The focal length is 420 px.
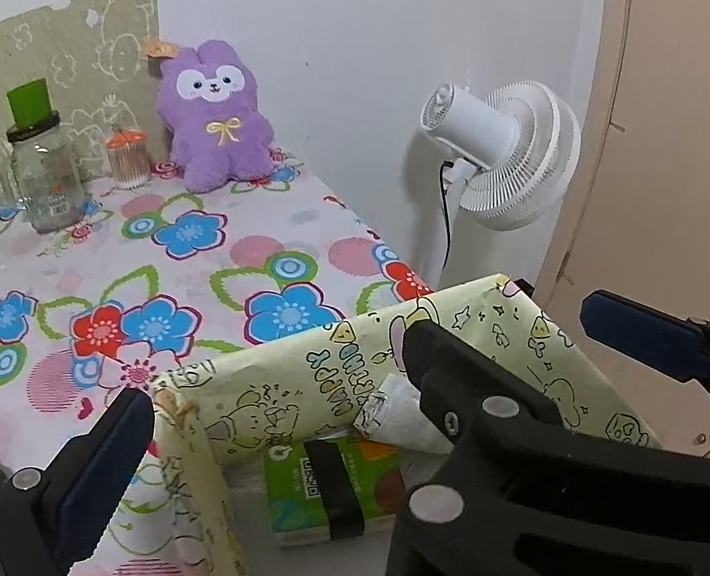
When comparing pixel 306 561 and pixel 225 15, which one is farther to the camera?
pixel 225 15

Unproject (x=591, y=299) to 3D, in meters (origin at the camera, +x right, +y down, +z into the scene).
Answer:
(0.091, 0.005, 0.142)

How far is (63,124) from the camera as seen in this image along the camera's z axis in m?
0.463

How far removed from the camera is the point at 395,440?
0.696 ft

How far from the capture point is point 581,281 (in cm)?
117.7

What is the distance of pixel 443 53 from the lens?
0.717 m

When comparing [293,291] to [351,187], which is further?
[351,187]

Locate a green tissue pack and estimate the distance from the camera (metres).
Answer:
[327,488], 0.196 metres

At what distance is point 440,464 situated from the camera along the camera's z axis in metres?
0.233

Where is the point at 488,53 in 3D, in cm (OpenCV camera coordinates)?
(29.8, -49.6, 76.2)

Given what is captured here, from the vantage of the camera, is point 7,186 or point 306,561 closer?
point 306,561

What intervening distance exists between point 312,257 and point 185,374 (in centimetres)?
24.6

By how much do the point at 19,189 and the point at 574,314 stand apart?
56.24 inches

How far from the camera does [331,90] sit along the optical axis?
25.93 inches

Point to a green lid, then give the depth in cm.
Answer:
(30, 105), 33.0 cm

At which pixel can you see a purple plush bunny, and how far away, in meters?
(214, 113), 0.467 meters

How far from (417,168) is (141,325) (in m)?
0.689

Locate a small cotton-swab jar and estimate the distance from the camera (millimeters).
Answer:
(128, 157), 477 millimeters

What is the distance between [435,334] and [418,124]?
774 mm

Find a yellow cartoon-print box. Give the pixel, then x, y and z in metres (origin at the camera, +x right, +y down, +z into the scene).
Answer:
(511, 338), at (0.090, 0.029, 0.226)

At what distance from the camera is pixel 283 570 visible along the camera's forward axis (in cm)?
18.0

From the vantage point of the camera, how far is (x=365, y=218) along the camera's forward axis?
872 mm
